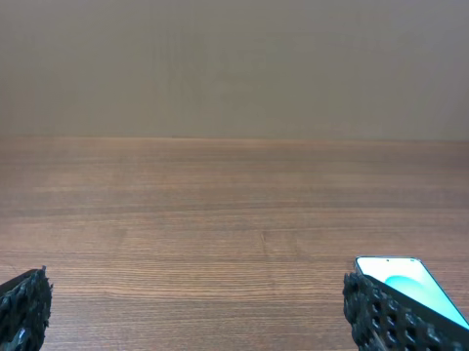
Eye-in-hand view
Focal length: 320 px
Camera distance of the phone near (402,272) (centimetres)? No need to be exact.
32
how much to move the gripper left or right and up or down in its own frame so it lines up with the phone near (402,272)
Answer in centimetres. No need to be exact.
20 to the right / 16 down
